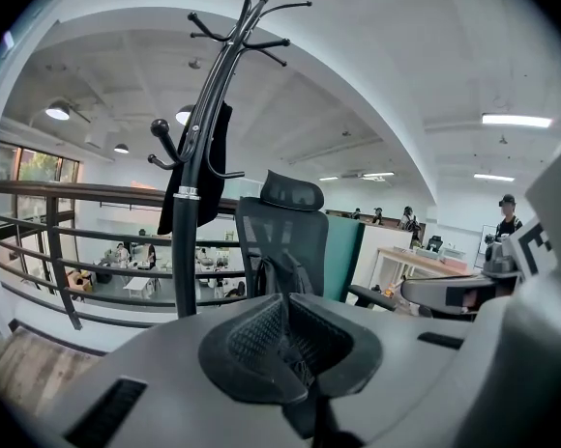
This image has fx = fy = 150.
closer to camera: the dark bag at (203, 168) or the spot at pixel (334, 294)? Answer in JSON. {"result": "dark bag at (203, 168)"}
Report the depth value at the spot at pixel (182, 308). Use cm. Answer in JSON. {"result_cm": 26.1}
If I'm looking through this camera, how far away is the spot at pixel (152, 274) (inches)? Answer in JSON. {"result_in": 21.7}
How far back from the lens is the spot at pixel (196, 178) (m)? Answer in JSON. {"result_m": 0.256}
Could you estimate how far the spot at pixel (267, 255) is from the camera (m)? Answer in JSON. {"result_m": 0.605}
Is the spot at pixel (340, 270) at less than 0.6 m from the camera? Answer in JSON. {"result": false}
